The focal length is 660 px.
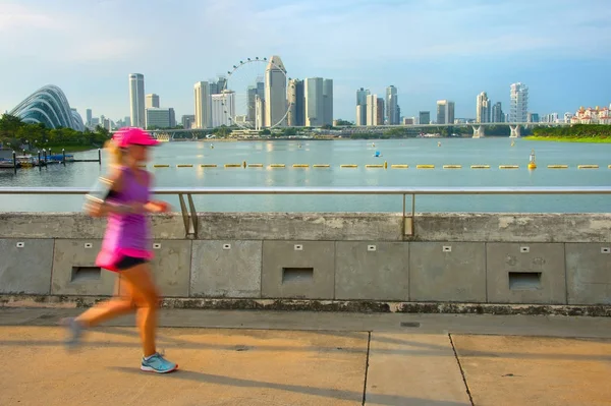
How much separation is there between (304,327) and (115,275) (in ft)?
7.35

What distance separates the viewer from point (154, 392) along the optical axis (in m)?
4.61

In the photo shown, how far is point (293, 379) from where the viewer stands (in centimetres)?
483

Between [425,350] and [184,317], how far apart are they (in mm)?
2434

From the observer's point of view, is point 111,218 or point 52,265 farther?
point 52,265

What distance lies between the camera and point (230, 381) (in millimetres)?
4809

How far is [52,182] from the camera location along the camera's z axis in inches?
2404

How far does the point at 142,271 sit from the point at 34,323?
2.24 m

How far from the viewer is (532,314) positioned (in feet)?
21.2

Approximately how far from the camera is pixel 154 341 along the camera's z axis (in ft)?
16.3

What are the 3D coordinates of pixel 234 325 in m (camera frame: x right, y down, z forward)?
(-0.67, 1.16, 6.23)

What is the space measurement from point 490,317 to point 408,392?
6.93 feet

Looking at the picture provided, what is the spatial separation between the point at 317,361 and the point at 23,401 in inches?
83.8

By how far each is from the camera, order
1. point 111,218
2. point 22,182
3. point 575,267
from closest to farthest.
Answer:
point 111,218
point 575,267
point 22,182

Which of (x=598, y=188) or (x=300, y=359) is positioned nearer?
(x=300, y=359)

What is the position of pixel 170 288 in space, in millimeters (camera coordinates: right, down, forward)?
(-1434, 909, 6992)

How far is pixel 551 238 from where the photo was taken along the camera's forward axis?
675cm

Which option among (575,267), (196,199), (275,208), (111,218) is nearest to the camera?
(111,218)

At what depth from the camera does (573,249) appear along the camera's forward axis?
6.68m

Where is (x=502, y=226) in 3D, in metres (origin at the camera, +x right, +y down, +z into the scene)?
(2.05, 0.24, 6.84)

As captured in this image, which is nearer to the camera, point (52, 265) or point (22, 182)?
point (52, 265)

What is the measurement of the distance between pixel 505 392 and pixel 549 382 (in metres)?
0.40

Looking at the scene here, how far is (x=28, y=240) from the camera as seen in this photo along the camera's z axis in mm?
7316
